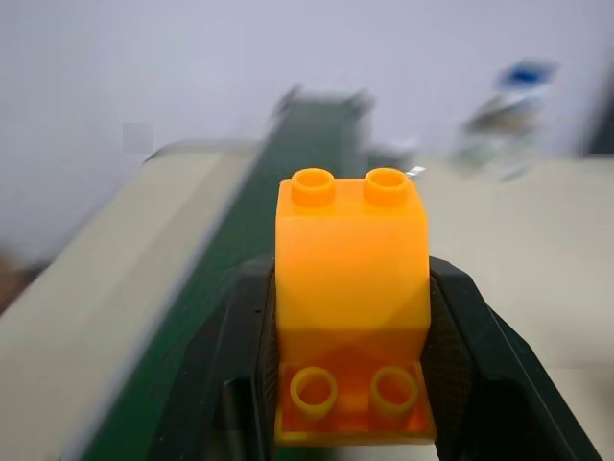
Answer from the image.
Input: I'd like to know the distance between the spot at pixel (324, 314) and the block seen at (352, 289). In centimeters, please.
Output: 0.7 cm.
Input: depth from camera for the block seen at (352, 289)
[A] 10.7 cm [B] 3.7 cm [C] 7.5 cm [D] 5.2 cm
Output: [C] 7.5 cm
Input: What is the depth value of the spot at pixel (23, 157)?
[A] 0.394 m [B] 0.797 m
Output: [B] 0.797 m
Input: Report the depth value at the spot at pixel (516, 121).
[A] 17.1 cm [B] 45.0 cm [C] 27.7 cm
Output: [B] 45.0 cm
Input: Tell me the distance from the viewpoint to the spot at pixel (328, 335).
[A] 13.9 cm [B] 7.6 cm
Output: [B] 7.6 cm
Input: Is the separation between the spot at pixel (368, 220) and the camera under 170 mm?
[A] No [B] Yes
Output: [B] Yes
